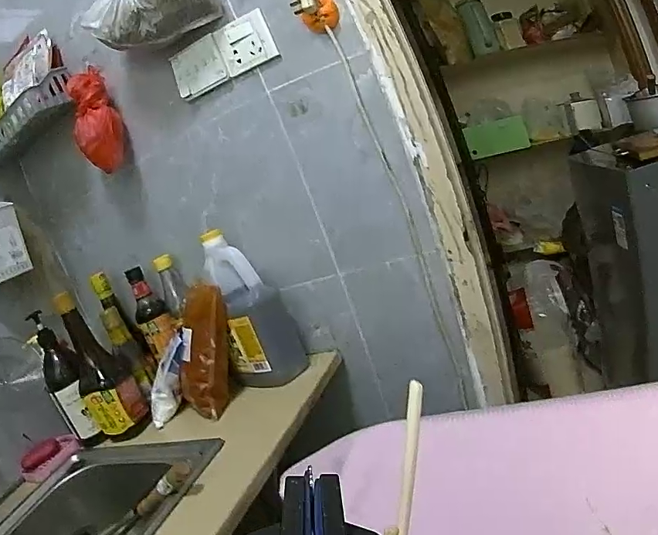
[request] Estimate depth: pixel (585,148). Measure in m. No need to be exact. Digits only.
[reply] 1.5
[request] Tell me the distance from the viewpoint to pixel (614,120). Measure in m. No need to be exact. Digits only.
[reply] 1.5
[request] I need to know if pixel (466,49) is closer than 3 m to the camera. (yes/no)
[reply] yes
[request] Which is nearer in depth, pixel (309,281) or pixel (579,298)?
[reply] pixel (309,281)
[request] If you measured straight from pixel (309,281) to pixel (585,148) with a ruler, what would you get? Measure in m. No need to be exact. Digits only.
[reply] 1.3
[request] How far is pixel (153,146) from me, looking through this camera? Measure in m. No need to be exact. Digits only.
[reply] 0.8
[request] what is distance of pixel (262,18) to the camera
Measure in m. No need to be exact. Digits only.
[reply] 0.6
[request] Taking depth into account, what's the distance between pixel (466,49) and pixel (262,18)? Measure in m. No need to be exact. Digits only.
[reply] 1.3
